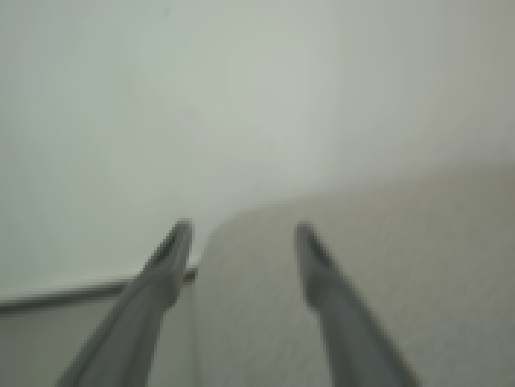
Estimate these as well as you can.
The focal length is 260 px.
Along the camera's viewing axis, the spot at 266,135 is 57 centimeters out.
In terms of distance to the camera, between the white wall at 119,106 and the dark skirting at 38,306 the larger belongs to the dark skirting.
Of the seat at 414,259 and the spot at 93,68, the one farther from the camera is the spot at 93,68.
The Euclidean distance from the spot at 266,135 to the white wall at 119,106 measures 29 centimeters.
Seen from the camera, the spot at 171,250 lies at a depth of 9 centimeters.
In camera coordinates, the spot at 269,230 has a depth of 31 centimeters.
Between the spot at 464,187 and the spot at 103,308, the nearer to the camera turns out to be the spot at 464,187.
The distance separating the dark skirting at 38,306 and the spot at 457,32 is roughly 115 centimeters.
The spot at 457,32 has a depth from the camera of 58 centimeters.
